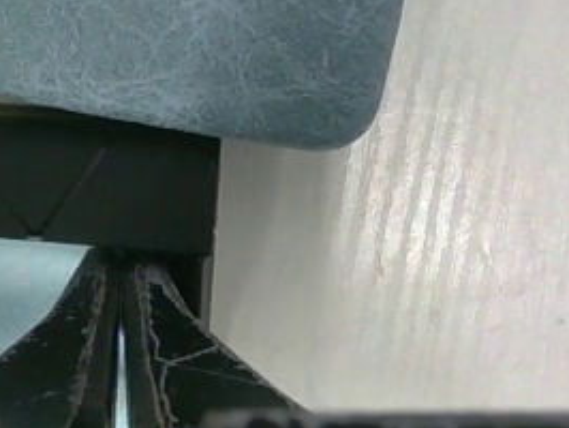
The surface at (193, 394) lies at roughly 8.3 cm from the camera.
The surface at (45, 108) lies at roughly 13.3 cm from the camera.
The surface at (475, 274) lies at roughly 16.2 cm from the camera.
The surface at (482, 50) lies at roughly 15.2 cm from the camera.
The surface at (5, 39) lies at roughly 11.7 cm from the camera.
The surface at (99, 167) lies at roughly 13.1 cm from the camera.
